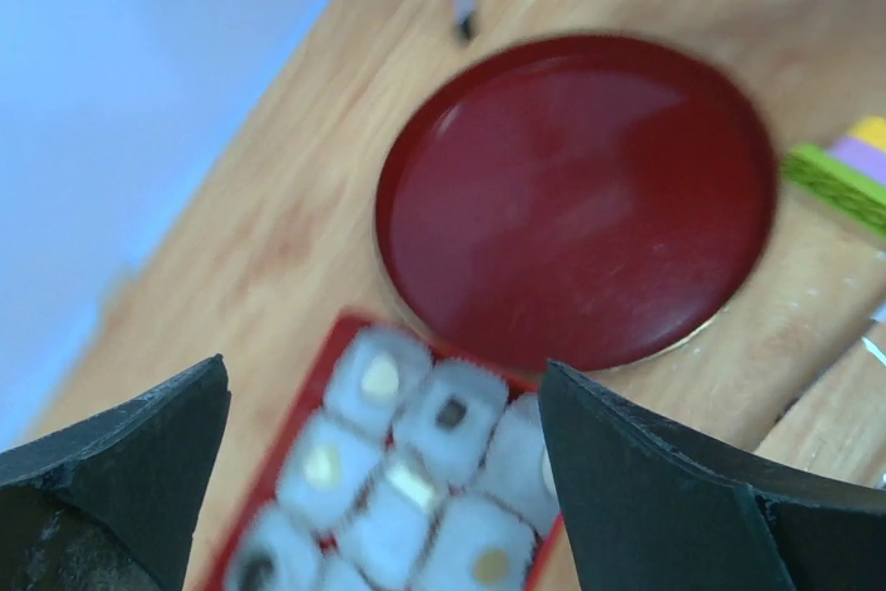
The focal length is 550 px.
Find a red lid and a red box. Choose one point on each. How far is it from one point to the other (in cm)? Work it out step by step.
Red lid: at (579, 179), depth ~ 44.1 cm
Red box: at (350, 321), depth ~ 47.1 cm
Gap in the image plane ~ 22.2 cm
Depth gap = 47.1 - 44.1 = 3.0 cm
Distance = sqrt(gap in the image plane**2 + depth gap**2) = sqrt(22.2**2 + 3.0**2) = 22.4 cm
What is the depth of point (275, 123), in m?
0.60
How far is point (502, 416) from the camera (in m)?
0.39
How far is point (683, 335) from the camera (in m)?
0.37
